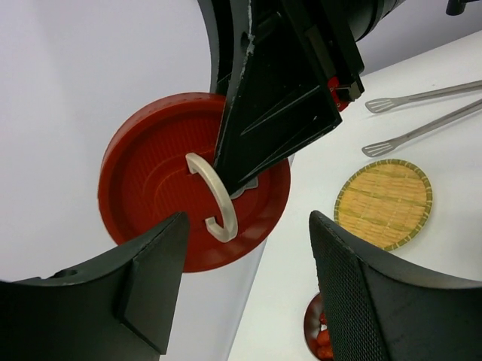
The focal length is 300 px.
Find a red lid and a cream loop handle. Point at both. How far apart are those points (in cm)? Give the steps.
Red lid: at (147, 184), depth: about 16.6 cm
Cream loop handle: at (196, 163), depth: about 15.8 cm
Difference in the image plane: about 3.1 cm
Depth difference = 16.6 - 15.8 = 0.8 cm
Distance = sqrt(difference in the image plane^2 + depth difference^2) = sqrt(3.1^2 + 0.8^2) = 3.2 cm
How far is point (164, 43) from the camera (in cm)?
63.6
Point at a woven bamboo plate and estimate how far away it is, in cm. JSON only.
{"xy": [384, 203], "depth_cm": 51.6}
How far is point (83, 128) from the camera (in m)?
0.536
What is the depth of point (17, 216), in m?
0.472
